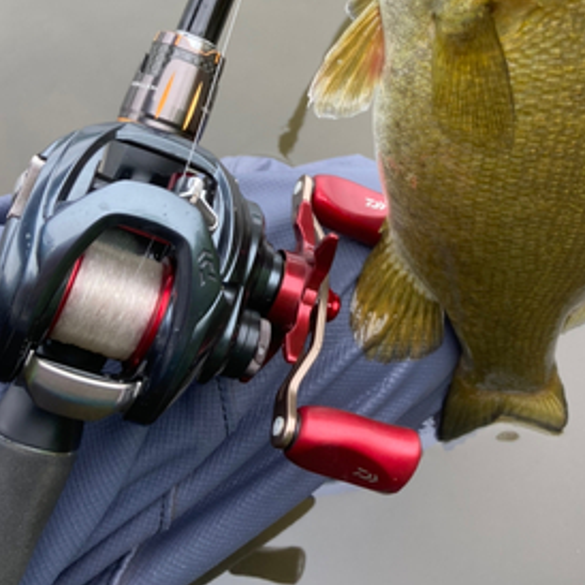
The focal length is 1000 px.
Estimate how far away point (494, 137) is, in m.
0.280
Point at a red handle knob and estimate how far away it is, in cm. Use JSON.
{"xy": [355, 449], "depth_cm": 26.8}
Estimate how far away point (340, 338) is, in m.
0.319
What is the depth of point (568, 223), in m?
0.288
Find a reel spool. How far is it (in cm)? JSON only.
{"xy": [116, 297], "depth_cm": 22.8}
